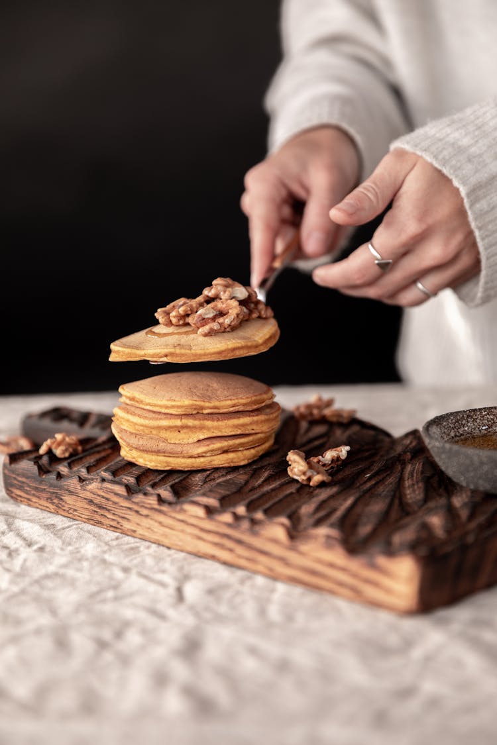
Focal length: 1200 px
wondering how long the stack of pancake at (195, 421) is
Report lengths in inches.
4.0 in
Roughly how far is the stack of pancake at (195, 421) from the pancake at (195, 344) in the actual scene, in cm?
4.7 cm
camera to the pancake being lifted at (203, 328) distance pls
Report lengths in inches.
29.2 in
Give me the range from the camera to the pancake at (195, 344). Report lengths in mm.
732 mm
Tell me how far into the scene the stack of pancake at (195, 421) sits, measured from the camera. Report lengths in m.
0.730 m
